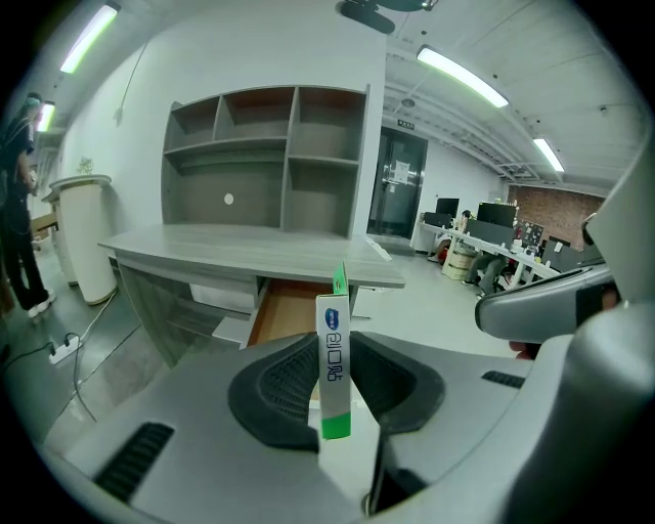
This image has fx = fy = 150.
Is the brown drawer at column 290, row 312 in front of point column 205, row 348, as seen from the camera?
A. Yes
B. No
A.
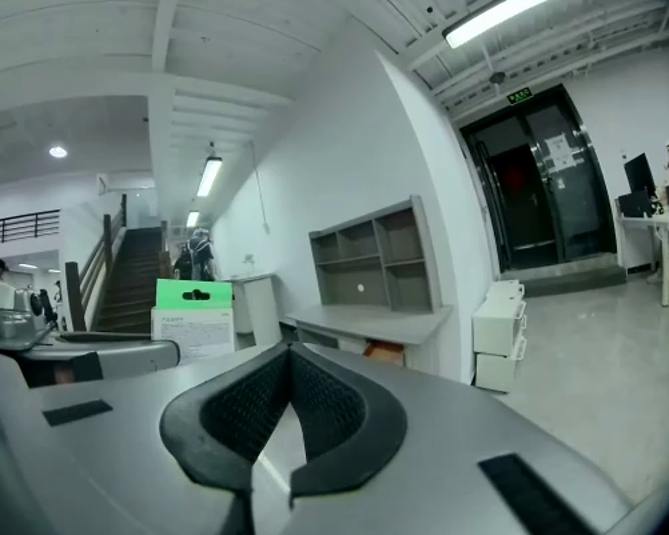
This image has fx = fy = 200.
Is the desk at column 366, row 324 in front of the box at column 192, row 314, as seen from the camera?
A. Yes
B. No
B.
